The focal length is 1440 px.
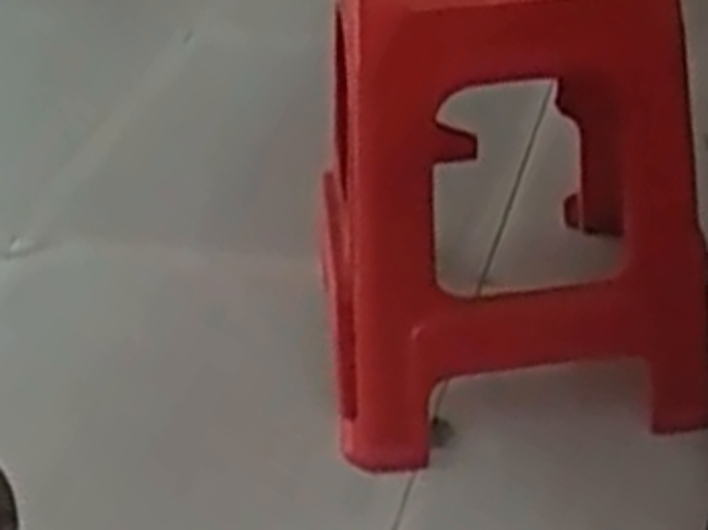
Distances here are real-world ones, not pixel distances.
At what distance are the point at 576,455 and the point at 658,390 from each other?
0.338ft

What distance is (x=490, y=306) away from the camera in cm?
136.0

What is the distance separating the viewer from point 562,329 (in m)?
1.341

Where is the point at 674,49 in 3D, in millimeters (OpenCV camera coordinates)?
(288, -193, 1263)

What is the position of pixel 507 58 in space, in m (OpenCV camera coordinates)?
(0.129, -0.175, 1.202)

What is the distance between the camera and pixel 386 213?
4.334 ft

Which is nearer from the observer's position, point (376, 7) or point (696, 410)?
point (376, 7)

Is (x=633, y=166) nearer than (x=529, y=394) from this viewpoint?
Yes

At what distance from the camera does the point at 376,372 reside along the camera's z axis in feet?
4.600

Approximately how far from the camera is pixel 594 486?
1348 mm

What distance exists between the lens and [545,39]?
47.15 inches

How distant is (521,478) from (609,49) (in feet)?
1.378

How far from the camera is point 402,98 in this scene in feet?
4.113

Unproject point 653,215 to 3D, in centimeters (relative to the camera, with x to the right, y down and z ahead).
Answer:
(27.9, -4.6, 131.9)

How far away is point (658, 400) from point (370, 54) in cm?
44.5

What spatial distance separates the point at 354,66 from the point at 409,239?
0.171 meters

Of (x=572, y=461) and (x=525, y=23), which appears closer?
(x=525, y=23)

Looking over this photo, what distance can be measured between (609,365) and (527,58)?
1.182ft

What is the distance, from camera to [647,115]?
4.146 ft

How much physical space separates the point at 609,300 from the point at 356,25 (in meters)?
0.346

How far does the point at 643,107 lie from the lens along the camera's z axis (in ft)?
4.149
